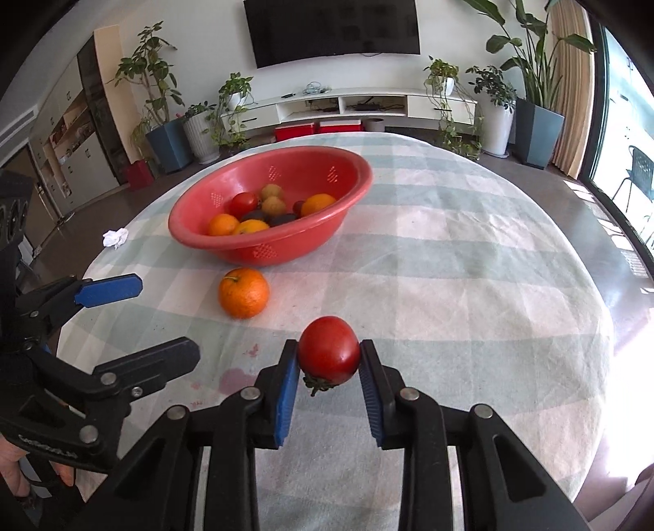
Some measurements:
| depth order the point at x=268, y=493 vs the point at x=478, y=108 - farther | The point at x=478, y=108. |
| farther of the point at x=327, y=279 and the point at x=510, y=154 | The point at x=510, y=154. |
| distant one of the point at x=288, y=370, the point at x=490, y=378 | The point at x=490, y=378. |
| camera range to the point at x=241, y=378 | 14.8 cm. |
